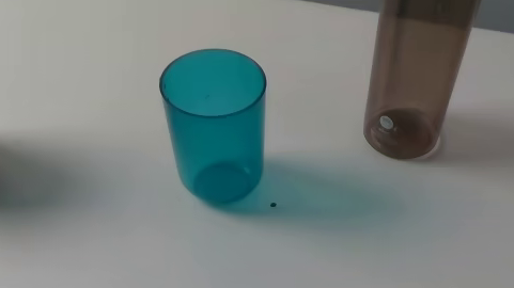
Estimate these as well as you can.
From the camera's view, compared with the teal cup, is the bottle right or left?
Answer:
right
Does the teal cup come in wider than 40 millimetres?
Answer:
yep
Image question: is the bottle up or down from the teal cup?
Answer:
up
